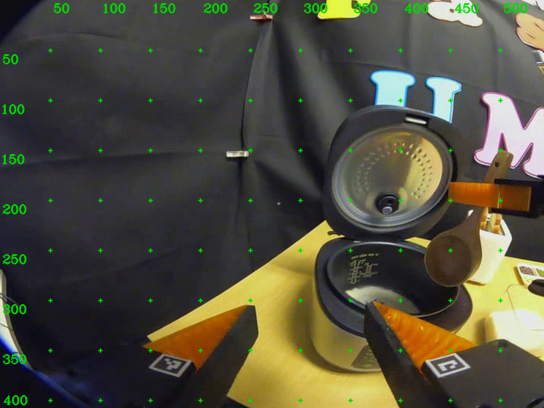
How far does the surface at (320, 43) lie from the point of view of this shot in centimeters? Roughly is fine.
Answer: Its depth is about 80cm.
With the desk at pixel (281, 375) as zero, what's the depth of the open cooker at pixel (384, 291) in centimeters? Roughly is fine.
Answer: 13cm more distance.
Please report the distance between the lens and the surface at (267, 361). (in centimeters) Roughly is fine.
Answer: Roughly 30cm from the viewpoint.
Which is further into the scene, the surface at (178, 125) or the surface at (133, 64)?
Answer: I'd go with the surface at (178, 125).
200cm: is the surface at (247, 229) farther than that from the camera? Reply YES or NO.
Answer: NO
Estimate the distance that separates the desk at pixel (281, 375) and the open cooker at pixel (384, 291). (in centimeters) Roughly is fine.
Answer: roughly 26cm
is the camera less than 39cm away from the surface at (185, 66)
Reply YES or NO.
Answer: NO
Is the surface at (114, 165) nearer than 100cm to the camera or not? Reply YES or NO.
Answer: YES
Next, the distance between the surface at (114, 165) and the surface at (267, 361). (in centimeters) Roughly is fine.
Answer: 65cm or so.
